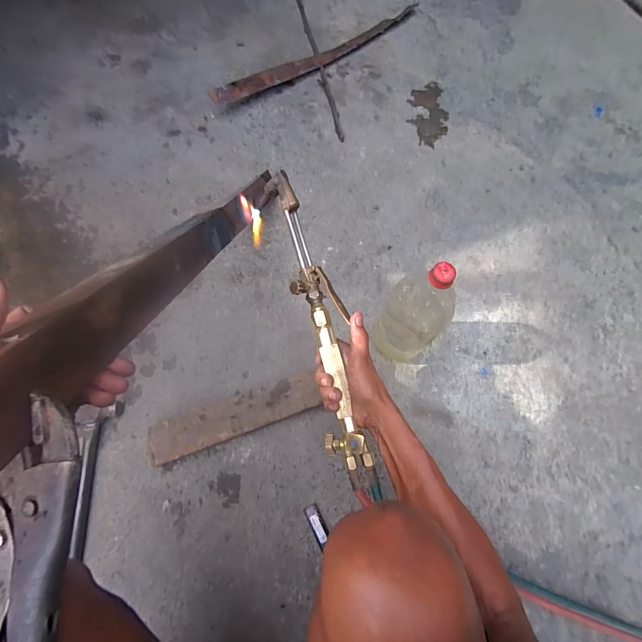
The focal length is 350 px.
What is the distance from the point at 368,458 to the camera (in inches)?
18.46

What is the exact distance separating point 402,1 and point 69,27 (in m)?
0.986

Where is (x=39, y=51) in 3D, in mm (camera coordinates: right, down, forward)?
(-783, -748, 978)

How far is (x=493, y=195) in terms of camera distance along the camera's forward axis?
84.4cm

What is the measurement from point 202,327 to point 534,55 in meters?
1.200

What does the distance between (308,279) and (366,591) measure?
1.252 ft

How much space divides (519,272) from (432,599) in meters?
0.717

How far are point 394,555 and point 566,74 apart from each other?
1319 mm

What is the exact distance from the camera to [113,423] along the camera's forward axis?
64.1cm

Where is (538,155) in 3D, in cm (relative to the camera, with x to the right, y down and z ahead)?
(54.7, -41.7, 88.7)

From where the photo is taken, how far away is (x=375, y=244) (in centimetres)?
79.5

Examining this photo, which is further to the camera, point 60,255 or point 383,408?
point 60,255

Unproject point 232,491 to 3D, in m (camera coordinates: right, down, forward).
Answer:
(-0.153, 0.294, 0.608)

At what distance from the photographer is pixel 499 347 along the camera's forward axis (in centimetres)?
71.0

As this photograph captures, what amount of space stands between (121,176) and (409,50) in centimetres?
87.2

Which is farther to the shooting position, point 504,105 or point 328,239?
point 504,105

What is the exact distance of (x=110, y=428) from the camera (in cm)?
63.8

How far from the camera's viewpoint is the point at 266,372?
0.686 metres

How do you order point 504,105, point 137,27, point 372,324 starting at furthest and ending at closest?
point 137,27, point 504,105, point 372,324

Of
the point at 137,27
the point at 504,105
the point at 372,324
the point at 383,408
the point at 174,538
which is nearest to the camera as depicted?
the point at 383,408

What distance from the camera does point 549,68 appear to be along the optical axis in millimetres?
1003

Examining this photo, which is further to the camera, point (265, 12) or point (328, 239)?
point (265, 12)

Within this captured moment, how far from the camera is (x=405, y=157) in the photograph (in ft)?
2.889
